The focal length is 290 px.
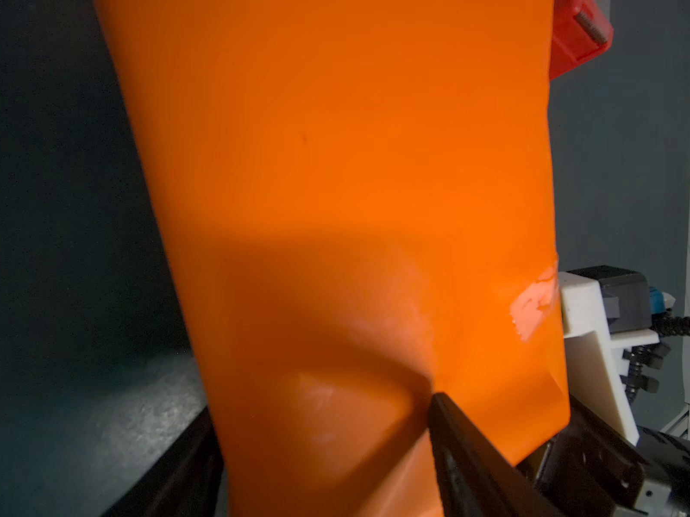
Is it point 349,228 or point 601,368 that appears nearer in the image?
point 349,228

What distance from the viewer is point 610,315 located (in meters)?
0.167

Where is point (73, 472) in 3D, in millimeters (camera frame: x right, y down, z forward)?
(-105, 77, 108)

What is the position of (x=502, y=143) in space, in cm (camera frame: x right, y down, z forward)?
(4.6, -3.1, 8.6)

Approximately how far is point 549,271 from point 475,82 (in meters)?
0.069

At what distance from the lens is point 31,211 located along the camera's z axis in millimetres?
95

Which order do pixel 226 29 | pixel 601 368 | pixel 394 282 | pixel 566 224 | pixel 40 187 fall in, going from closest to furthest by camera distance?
pixel 226 29
pixel 394 282
pixel 40 187
pixel 601 368
pixel 566 224

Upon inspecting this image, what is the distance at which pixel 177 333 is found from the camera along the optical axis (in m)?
0.122

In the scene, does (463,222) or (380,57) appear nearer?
(380,57)

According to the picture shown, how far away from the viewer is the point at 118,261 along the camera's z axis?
0.359 feet

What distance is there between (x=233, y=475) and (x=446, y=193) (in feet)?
0.289

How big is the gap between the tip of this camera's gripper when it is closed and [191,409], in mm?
72

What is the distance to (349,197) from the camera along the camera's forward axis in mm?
64

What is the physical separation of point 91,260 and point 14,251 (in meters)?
0.022

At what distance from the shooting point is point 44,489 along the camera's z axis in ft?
0.339

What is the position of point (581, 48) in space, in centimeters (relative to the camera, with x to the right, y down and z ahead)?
(13.0, -10.9, 16.4)

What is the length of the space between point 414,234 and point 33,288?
132 mm

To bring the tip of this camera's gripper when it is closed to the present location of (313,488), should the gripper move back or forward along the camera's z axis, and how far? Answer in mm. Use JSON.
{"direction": "back", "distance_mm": 22}

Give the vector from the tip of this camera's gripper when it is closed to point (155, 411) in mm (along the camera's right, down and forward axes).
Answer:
(-75, 13, 25)

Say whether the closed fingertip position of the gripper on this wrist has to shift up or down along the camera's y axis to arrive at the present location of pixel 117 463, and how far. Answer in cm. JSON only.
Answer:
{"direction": "down", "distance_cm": 3.1}

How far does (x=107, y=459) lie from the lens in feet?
0.370

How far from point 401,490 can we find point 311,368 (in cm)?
4.6

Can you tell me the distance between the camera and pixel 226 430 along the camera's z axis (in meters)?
0.071

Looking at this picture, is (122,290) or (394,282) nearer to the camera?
(394,282)

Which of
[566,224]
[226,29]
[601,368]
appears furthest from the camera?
[566,224]

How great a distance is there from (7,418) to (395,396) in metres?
0.135

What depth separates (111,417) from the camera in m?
0.112
